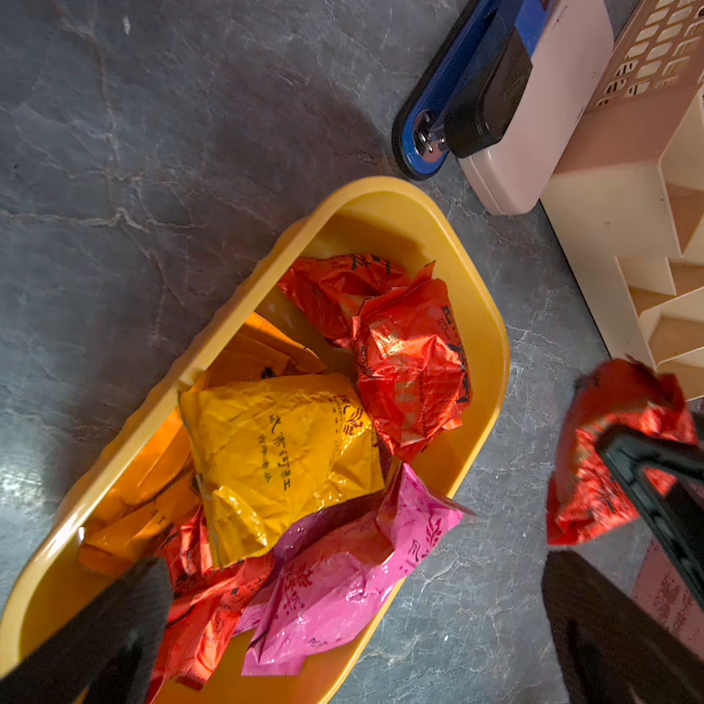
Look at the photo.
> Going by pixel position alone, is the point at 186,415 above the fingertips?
yes
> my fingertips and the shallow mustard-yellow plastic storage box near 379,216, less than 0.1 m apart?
no
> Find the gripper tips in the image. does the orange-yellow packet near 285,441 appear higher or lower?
higher
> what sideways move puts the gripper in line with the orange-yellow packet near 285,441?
left by 0.027 m
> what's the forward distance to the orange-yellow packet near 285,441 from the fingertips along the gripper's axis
0.056 m
